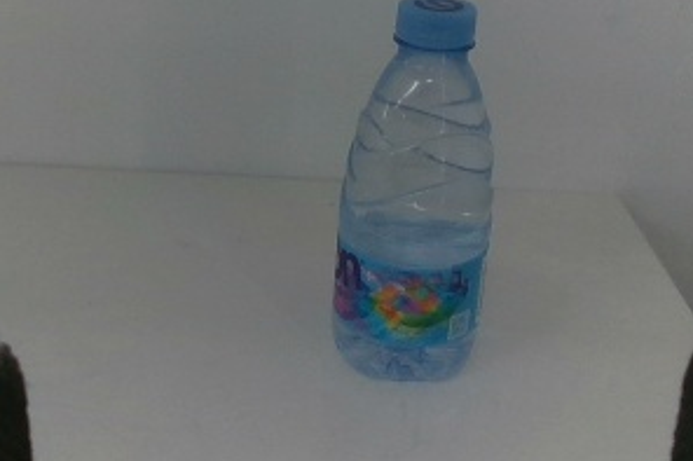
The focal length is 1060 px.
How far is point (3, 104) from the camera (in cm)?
64.6
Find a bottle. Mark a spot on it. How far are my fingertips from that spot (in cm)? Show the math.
Where the fingertips would meet: at (356, 424), depth ≈ 11.9 cm
Bottle: at (415, 202), depth ≈ 43.7 cm
Ahead = object depth - fingertip depth = 43.7 - 11.9 = 31.8 cm
Right of the fingertips ≈ 4.2 cm
Down from the fingertips ≈ -0.7 cm
Distance = √(ahead² + right² + down²) = √(31.8² + 4.2² + (-0.7)²) = 32.1 cm
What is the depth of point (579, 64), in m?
0.639
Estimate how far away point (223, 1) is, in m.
0.622
